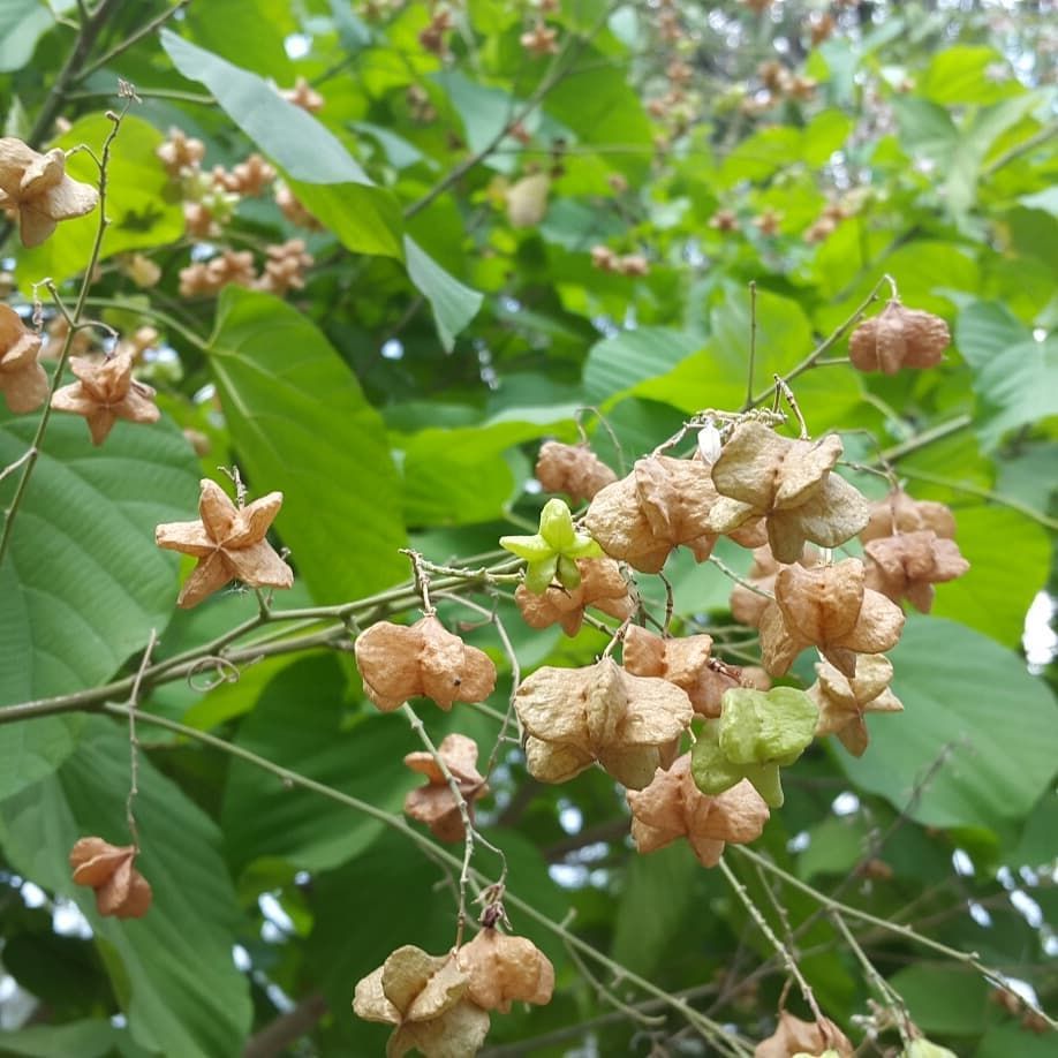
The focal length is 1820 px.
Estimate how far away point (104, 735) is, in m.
0.393
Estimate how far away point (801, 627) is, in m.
0.238
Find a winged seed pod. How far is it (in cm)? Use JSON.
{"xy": [599, 723], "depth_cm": 22.8}
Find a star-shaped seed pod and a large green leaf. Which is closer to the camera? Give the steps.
Star-shaped seed pod: at (656, 513), depth: about 23.4 cm
Large green leaf: at (309, 444), depth: about 39.2 cm
Comparison: 23.4 < 39.2
Closer: star-shaped seed pod
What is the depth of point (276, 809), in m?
0.403
